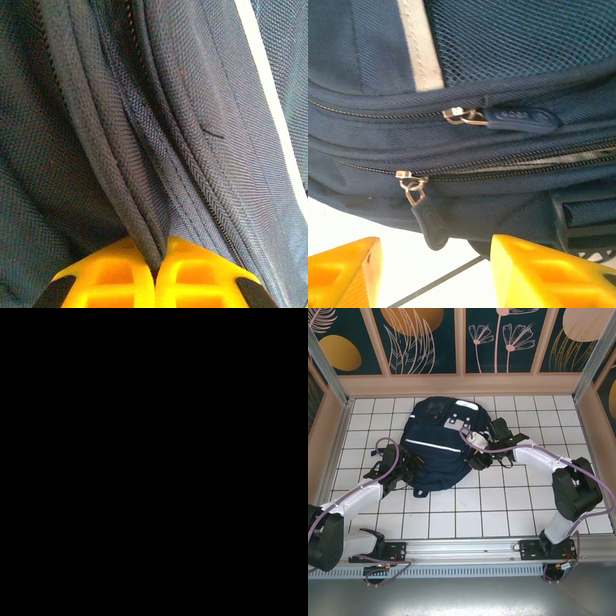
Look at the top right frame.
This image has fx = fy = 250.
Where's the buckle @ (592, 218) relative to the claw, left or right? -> right
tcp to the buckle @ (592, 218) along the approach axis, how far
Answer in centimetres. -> around 2.6 centimetres
